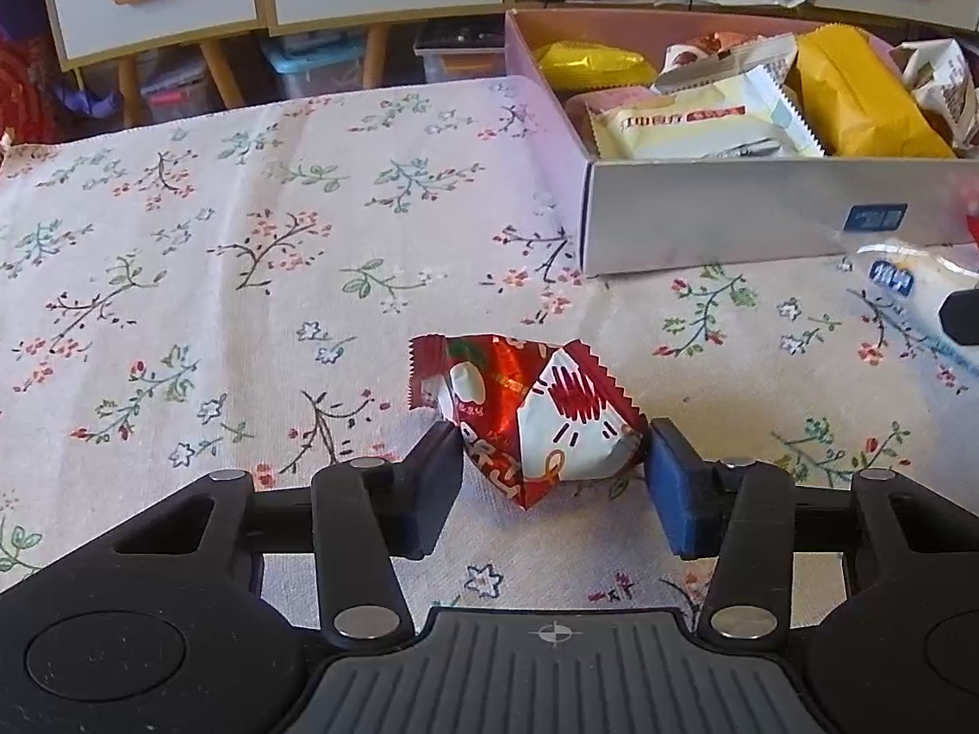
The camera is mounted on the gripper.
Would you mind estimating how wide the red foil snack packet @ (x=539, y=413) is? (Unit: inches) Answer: Approximately 1.8 inches.
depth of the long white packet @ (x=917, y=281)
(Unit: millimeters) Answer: It's 203 millimeters away.
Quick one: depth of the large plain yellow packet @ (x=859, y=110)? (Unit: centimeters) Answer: Roughly 25.5 centimeters.
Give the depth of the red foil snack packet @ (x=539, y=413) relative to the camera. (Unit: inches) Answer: Roughly 5.3 inches from the viewpoint.
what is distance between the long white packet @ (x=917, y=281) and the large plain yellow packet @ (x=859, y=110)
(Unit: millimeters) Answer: My estimate is 91 millimeters.
